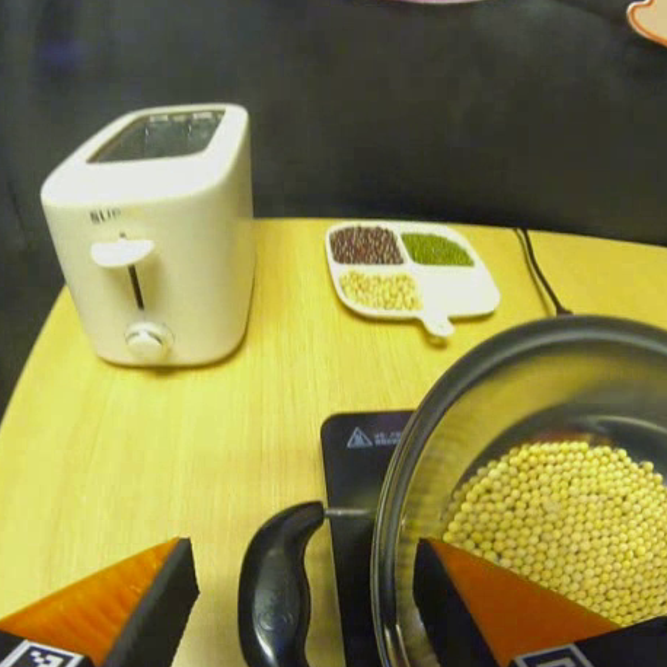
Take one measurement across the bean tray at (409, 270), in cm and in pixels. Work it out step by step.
Real size ≈ 16.9 cm
Opposite edges: (327, 251), (500, 298)
Size in the image = sqrt((500 - 327)^2 + (298 - 251)^2) = 179 px
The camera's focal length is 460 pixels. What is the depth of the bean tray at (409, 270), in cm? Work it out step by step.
Depth = focal length * real size / size in the image = 460 * 16.9 / 179 = 43.4 cm
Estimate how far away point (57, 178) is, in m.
0.22
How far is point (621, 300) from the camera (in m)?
0.43
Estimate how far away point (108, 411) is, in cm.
28.5
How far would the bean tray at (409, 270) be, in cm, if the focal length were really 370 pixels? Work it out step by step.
Depth = focal length * real size / size in the image = 370 * 16.9 / 179 = 34.9 cm
